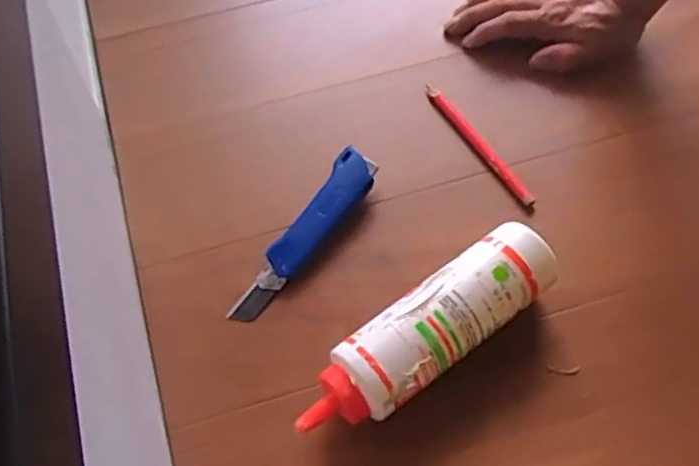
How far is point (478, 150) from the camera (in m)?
0.575
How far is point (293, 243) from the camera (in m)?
0.521
